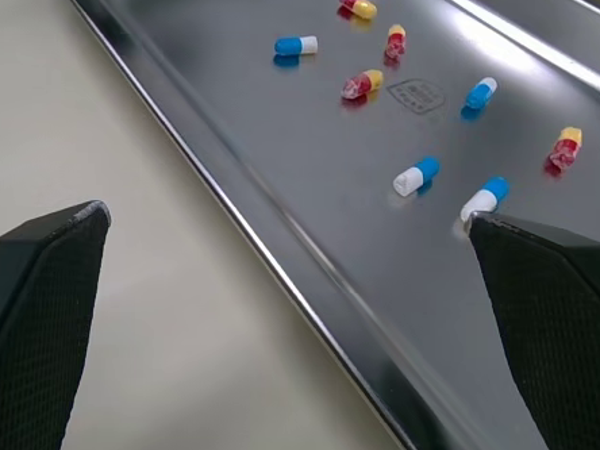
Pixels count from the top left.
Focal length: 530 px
By what amount is point (546, 138) deeper than point (597, 285) (cm)? Roughly is fine. Return JSON.
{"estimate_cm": 14}
By what amount is point (102, 129) deeper than point (176, 139) (cm)? Roughly is fine. Return JSON.
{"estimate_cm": 3}
how far away is point (310, 92) from the camera in this shot
Report lengths in cm. Roughly is fine. Return JSON.
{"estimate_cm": 21}
Please estimate how far point (102, 129) lies from point (310, 92). Report lengths in cm. Roughly is fine. Return JSON.
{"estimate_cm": 8}
Distance of point (179, 79) from the lens (cm)? Roughly is fine. Return JSON.
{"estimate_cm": 20}
